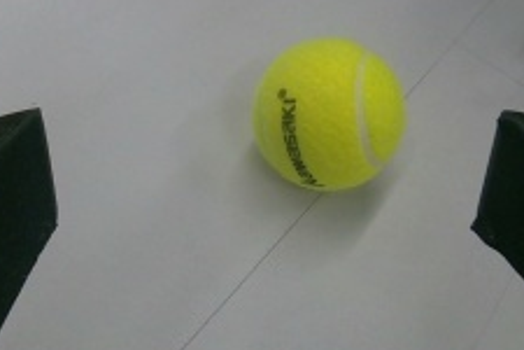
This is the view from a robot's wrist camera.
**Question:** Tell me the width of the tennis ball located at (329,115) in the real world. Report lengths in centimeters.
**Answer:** 6 centimeters.

